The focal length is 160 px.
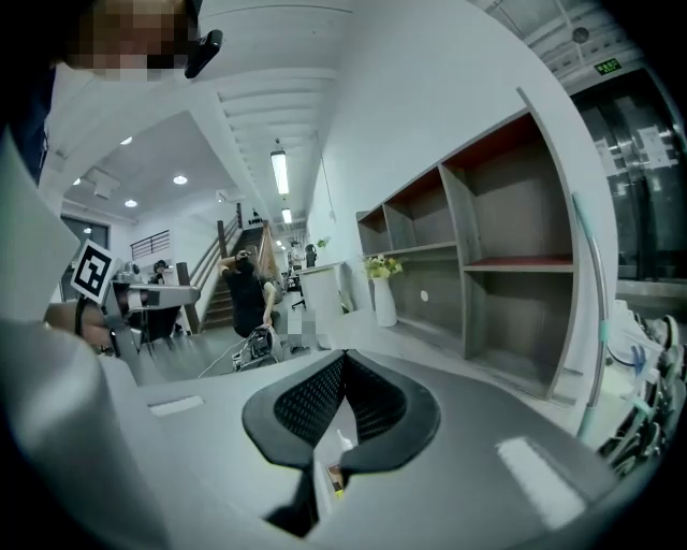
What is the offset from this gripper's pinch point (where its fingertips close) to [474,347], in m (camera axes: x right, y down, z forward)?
(0.393, 0.172, 0.277)

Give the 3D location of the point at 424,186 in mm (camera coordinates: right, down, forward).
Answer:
(266, -291, 480)

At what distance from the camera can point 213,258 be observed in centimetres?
349.5

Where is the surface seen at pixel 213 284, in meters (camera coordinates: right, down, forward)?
(-3.202, 0.287, 3.272)

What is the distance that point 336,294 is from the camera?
1418mm

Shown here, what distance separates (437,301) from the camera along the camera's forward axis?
0.615 m

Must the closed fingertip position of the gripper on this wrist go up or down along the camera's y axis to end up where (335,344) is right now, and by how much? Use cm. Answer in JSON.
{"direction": "down", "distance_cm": 24.6}

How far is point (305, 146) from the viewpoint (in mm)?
2096

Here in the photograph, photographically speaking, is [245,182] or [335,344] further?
[245,182]

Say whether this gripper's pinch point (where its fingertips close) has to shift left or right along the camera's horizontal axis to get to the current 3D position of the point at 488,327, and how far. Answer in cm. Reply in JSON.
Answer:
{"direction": "right", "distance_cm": 45.0}

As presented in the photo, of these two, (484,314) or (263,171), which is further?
(263,171)

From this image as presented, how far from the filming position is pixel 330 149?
59.76 inches

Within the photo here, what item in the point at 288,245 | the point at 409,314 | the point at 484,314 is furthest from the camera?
the point at 288,245

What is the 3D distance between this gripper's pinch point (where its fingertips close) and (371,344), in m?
0.544

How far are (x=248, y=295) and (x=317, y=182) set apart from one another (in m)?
1.974

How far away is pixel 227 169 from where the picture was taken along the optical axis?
180.5cm

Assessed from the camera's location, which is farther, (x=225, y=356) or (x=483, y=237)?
(x=225, y=356)

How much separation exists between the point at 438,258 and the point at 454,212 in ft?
0.804

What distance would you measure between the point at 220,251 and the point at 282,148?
344.5 centimetres

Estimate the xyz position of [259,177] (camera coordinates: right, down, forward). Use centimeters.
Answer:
(-162.1, -177.1, 257.9)

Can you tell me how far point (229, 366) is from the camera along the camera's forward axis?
1212 millimetres

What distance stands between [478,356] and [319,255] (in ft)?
9.286

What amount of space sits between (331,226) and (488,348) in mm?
1999

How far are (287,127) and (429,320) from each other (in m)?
2.572

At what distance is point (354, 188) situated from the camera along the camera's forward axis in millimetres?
1187

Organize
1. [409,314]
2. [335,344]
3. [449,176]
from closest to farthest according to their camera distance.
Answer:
1. [449,176]
2. [335,344]
3. [409,314]

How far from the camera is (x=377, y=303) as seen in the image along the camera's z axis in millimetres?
742
